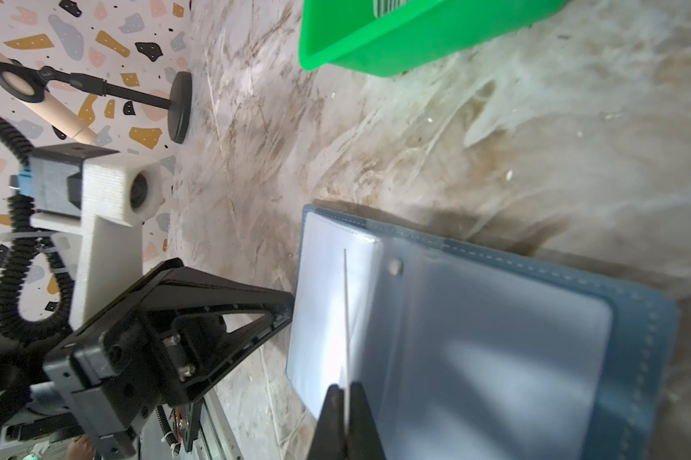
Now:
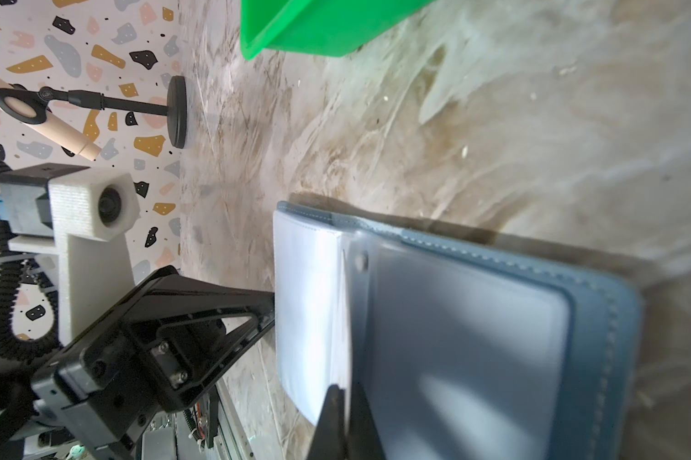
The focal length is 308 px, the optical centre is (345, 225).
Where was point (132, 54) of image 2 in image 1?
[137, 45]
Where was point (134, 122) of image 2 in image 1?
[132, 111]
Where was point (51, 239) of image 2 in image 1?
[77, 219]
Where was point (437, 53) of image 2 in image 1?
[487, 86]
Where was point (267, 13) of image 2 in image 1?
[325, 30]
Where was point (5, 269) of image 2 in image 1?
[18, 245]
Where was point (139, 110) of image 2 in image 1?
[140, 100]
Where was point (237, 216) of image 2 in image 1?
[246, 216]
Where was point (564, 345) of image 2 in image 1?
[602, 346]
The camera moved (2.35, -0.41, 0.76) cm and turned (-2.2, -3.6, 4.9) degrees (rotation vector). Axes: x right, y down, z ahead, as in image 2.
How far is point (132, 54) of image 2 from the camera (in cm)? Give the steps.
In image 1: (137, 45)
Lens distortion: small, but non-square pixels can throw off triangulation
Estimated depth ≈ 58.7 cm
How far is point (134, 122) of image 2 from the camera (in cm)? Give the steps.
In image 1: (132, 111)
Lens distortion: small, but non-square pixels can throw off triangulation
Estimated depth ≈ 60.6 cm
